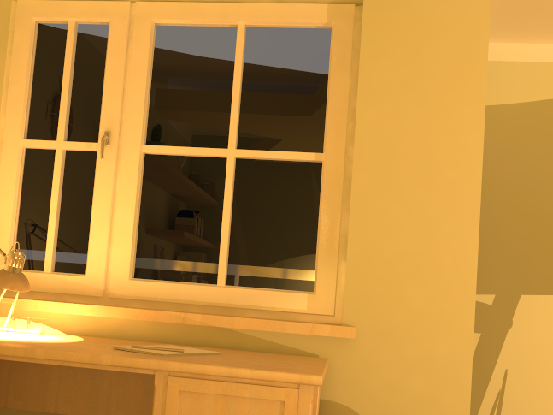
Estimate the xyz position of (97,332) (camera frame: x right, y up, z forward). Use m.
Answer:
(-0.69, -0.48, 2.85)

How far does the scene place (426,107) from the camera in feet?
9.31

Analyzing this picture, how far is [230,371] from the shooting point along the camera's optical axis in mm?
2084

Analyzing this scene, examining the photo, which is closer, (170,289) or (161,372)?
(161,372)

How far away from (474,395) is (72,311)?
227 cm

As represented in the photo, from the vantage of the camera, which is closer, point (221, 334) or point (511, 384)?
point (221, 334)

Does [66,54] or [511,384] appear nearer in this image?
[66,54]

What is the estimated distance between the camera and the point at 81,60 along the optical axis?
3.16m

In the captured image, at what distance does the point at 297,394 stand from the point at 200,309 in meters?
0.97

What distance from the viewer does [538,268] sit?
4092 millimetres

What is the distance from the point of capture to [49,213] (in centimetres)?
309

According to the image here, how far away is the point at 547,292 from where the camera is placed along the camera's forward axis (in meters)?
4.07

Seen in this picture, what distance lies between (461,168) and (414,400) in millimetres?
851

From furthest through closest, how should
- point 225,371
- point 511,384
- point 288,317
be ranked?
point 511,384 → point 288,317 → point 225,371

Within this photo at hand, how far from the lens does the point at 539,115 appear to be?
4192 mm

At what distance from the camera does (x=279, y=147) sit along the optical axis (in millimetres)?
3030

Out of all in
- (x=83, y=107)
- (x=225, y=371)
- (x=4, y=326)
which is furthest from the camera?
(x=83, y=107)

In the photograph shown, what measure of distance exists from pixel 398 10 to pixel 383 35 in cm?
11

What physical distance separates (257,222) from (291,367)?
0.89 m

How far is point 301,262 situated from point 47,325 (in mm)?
1016

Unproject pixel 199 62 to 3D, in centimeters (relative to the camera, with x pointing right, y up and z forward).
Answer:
(-32, 59, 311)

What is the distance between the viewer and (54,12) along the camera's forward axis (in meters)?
3.16

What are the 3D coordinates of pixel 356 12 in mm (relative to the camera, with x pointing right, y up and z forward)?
(316, 772, 3063)
